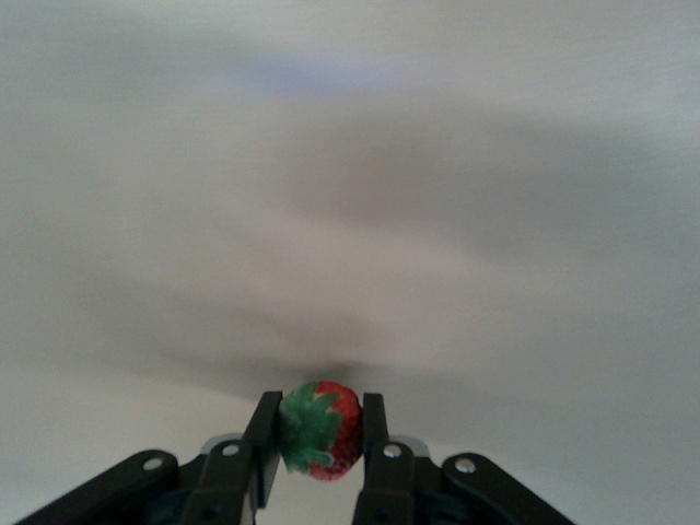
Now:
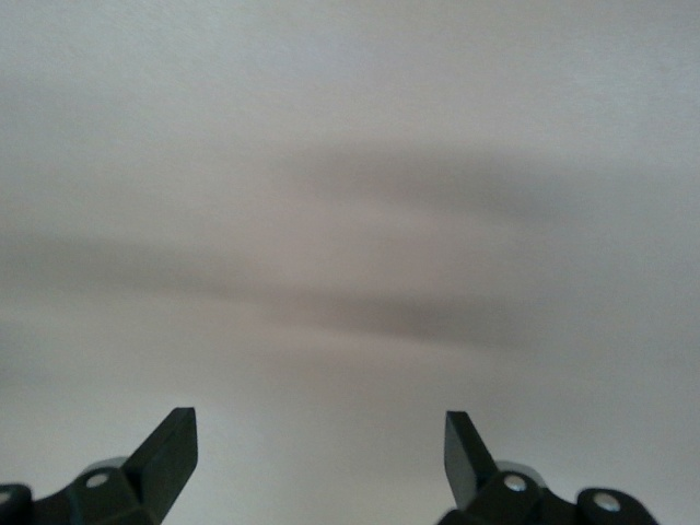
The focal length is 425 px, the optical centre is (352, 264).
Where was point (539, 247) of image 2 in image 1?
[312, 295]
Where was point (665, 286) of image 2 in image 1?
[545, 385]
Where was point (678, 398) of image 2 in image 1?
out of view
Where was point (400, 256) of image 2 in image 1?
[75, 283]
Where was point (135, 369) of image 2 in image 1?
out of view
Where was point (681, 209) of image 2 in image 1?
[575, 253]
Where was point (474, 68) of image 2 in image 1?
out of view
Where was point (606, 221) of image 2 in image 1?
[432, 260]
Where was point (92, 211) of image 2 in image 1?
out of view
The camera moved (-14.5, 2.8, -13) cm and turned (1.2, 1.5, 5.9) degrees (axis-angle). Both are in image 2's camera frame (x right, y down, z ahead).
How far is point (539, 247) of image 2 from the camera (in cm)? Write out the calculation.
Match in image 1: (312, 295)
Lens distortion: small
Without the rotation = (312, 295) rotated by (-1.2, -1.5, -5.9) degrees = (305, 309)
Disparity in x = 305 - 539 = -234 px
Pixels from centre = 305 - 352 = -47 px
Depth = (focal length * move right - pixels from centre * move ahead) / disparity = (425 * (-14.5) - (-47) * (-13)) / (-234) = (-6162.5 - 611) / (-234) = -6773.5 / (-234) = 28.9 cm
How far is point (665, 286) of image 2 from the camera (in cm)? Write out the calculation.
Match in image 1: (545, 385)
Lens distortion: small
Without the rotation = (545, 385) rotated by (-1.2, -1.5, -5.9) degrees = (545, 373)
Disparity in x = 545 - 665 = -120 px
Pixels from centre = 545 - 352 = 193 px
Depth = (focal length * move right - pixels from centre * move ahead) / disparity = (425 * (-14.5) - 193 * (-13)) / (-120) = (-6162.5 - (-2509)) / (-120) = -3653.5 / (-120) = 30.4 cm
